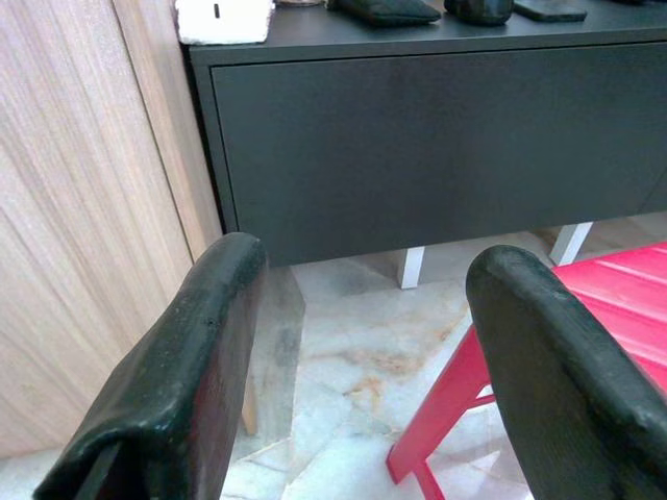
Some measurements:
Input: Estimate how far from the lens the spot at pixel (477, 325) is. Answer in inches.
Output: ~4.1 in.
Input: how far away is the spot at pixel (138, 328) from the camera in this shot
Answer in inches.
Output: ~19.1 in.
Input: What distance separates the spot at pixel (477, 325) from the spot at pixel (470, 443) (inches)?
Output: ~28.5 in.
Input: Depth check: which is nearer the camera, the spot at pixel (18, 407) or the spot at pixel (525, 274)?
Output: The spot at pixel (525, 274).
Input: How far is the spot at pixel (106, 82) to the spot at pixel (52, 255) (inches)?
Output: ~7.2 in.
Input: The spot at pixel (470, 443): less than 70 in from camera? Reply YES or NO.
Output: YES.
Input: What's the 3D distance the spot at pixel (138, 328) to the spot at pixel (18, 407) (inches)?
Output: ~8.2 in.
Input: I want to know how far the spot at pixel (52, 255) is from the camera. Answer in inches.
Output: ~15.4 in.
